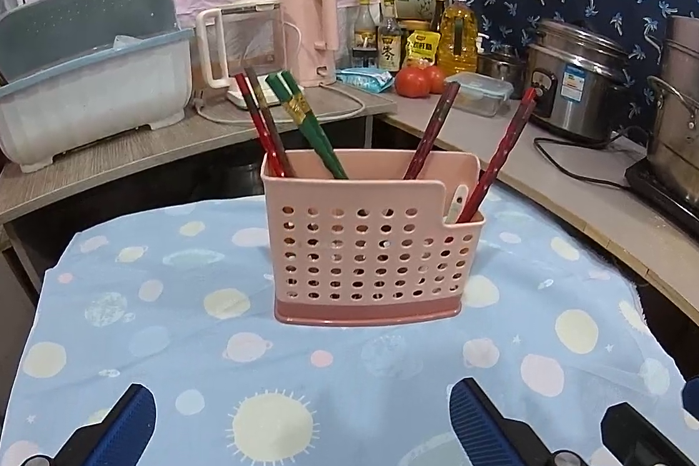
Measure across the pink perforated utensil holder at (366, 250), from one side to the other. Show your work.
True size ≈ 15.9 cm
Opposite edges: (372, 149), (375, 325)
Size in pixels = √((375 − 372)² + (325 − 149)²) = 176 px
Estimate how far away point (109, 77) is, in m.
0.523
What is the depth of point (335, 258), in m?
0.316
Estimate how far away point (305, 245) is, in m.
0.306
